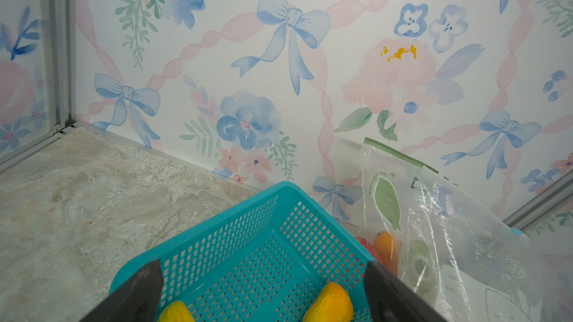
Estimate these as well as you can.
Prompt: Measuring the yellow mango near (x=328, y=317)'s sideways offset from the gripper along the camera's right-to-left axis, is it positive or negative?
Response: Negative

Prompt: Should the gripper head right in the camera's view if it wants to get sideways closer to the yellow mango?
Response: Yes

